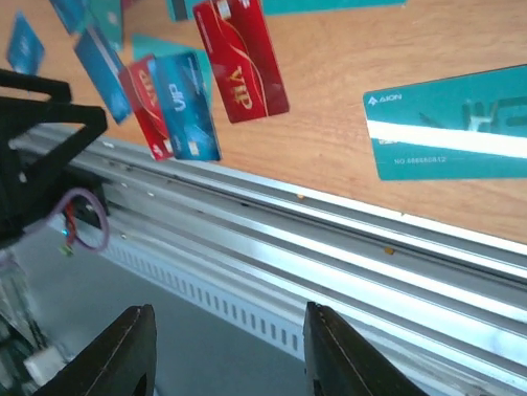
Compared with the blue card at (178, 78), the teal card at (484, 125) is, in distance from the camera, closer.
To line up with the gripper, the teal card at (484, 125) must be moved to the left in this image.
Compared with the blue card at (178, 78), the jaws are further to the right in the image.
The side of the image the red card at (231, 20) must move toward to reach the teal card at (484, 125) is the right.
